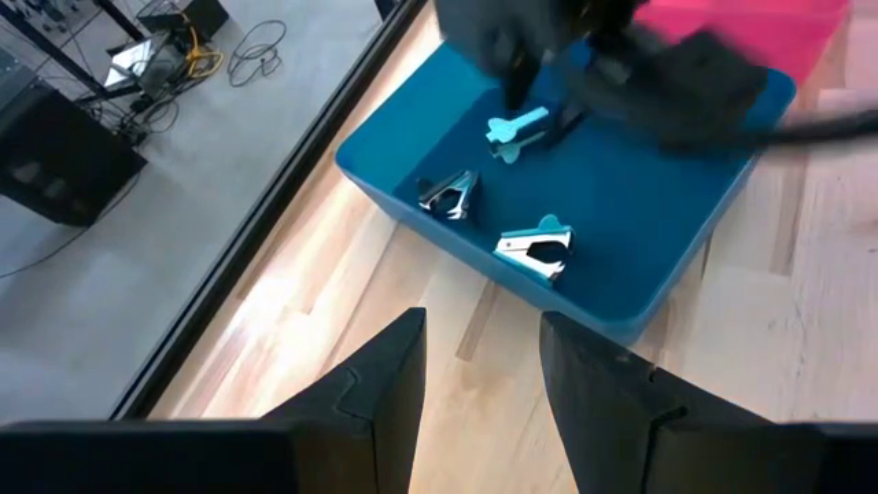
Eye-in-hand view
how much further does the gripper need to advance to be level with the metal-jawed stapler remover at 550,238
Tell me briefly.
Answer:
I'd say 7.4 inches.
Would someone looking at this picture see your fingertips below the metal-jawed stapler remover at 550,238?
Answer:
Yes.
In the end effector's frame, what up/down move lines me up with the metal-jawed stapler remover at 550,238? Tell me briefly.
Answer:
Go 1.5 inches down.
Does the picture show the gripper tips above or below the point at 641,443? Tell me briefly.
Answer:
In the picture, the gripper tips are above the point at 641,443.
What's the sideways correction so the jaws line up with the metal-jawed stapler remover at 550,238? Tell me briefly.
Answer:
I'd say 2.4 inches right.
